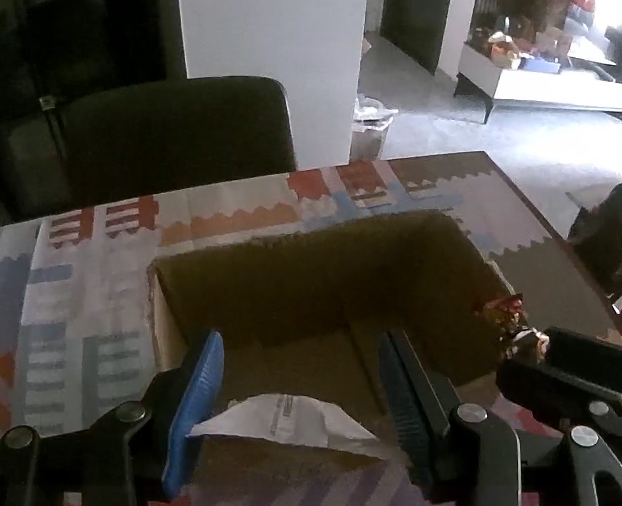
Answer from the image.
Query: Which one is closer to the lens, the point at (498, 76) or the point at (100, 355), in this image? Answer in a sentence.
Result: The point at (100, 355) is closer to the camera.
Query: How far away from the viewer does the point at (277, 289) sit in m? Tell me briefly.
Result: About 0.31 metres.
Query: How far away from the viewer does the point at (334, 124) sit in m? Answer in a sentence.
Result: The depth is 1.45 metres.
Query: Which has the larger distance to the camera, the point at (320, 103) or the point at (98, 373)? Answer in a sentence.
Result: That would be the point at (320, 103).
